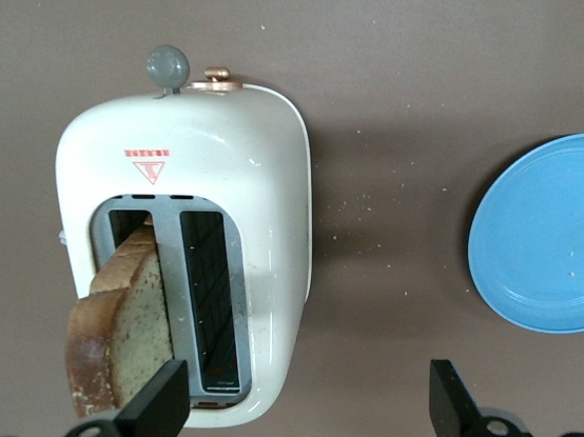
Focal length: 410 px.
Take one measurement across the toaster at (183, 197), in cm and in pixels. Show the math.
Actual size ≈ 24.2 cm
Edge pixels: (180, 51), (188, 425)
Apparent size = sqrt((188 - 180)^2 + (425 - 51)^2) = 374 px
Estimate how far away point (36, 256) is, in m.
0.42
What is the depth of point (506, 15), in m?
0.34
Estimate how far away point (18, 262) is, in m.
0.42
